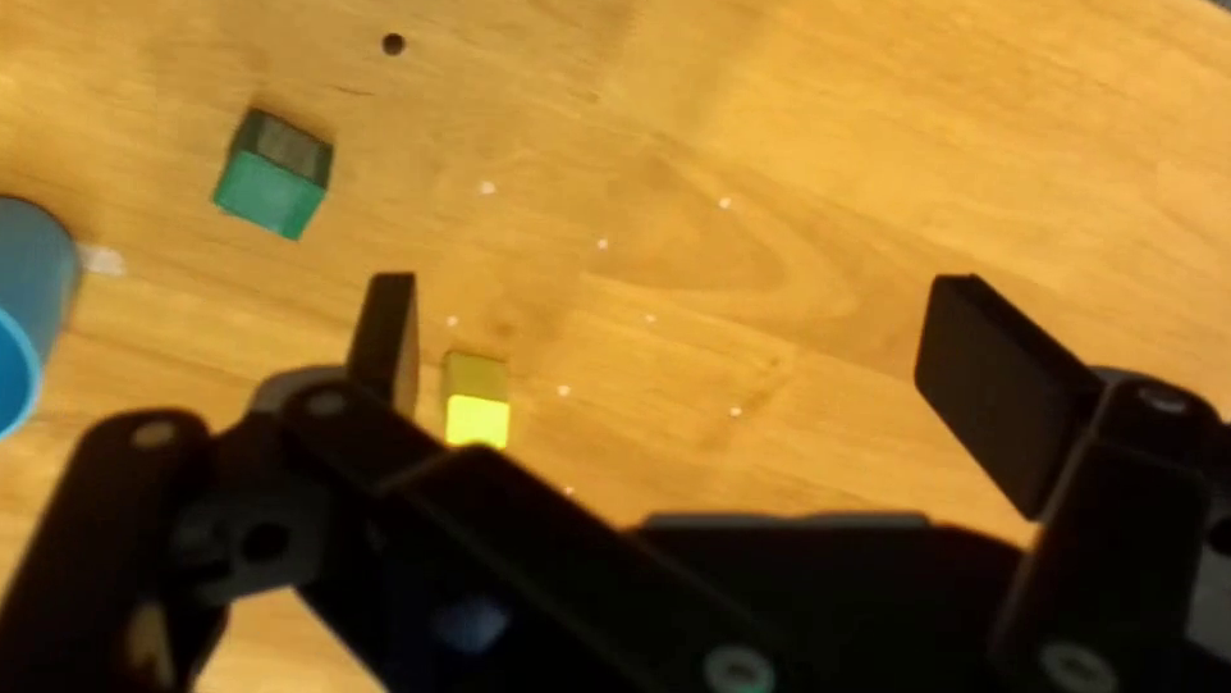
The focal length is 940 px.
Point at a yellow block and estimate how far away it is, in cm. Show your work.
Position in the image: (474, 374)
Endpoints: (444, 400), (507, 400)
Size in the image = 507 − 444 = 63 px
Actual size ≈ 3.0 cm
Distance from the camera = focal length × actual size / size in the image = 940 × 3.0 / 63 = 44.8 cm
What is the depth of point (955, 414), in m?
0.15
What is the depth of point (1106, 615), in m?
0.07
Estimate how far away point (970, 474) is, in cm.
52.7
